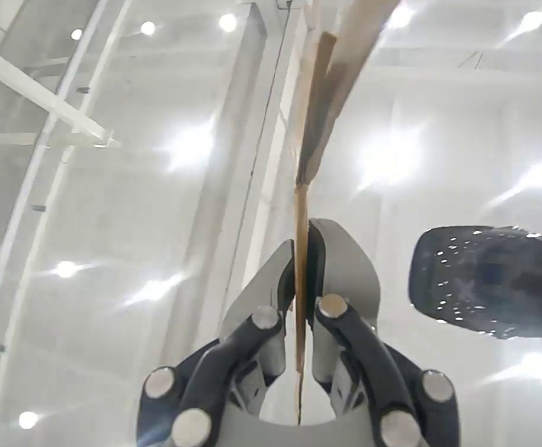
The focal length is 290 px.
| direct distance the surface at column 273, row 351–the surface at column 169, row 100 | 5.06 m |
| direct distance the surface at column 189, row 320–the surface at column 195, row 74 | 3.79 m |
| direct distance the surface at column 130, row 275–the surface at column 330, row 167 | 3.32 m |
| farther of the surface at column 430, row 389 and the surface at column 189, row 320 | the surface at column 189, row 320 |
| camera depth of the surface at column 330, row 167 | 4.22 m |
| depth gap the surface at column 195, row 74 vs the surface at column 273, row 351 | 4.49 m |
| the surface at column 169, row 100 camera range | 4.53 m |
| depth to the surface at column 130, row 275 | 4.19 m |
